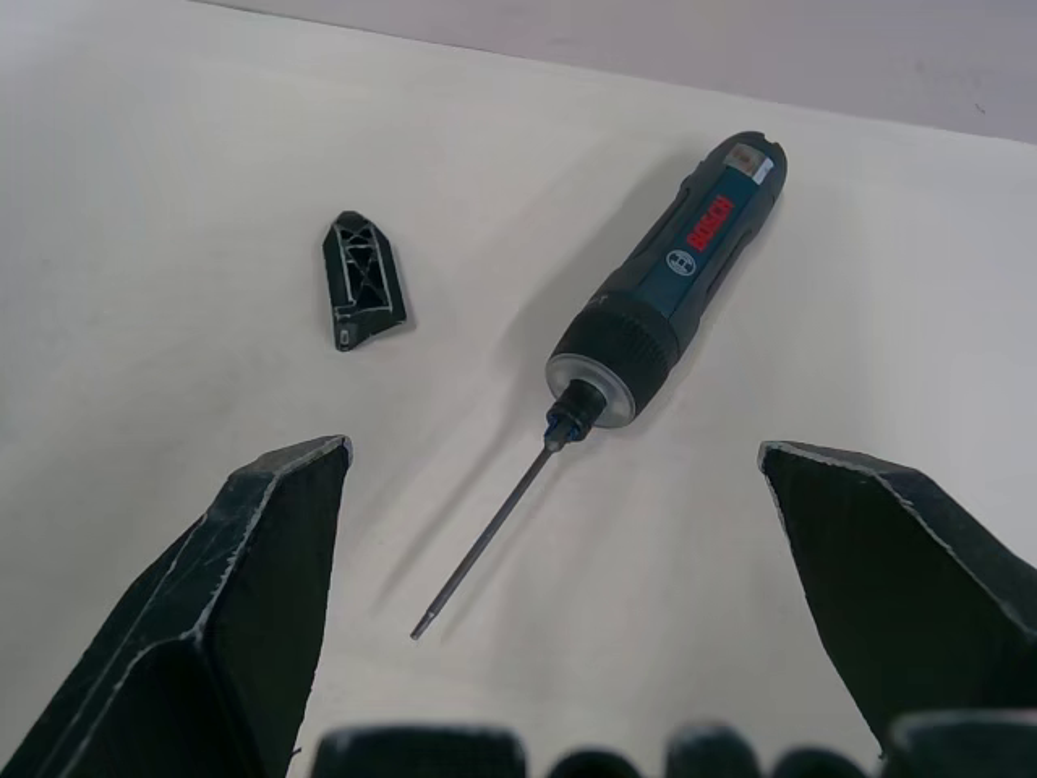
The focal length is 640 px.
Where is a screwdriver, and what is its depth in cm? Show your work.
Pixel: (621, 347)
Edges: (549, 359), (633, 419)
Apparent span = sqrt((633 - 549)^2 + (419 - 359)^2) = 103 px
True span: about 3.2 cm
Depth = focal length * true span / apparent span = 640 * 3.2 / 103 = 19.9 cm
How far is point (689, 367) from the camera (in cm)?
22.7
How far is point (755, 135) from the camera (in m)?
0.26
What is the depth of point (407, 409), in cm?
21.3
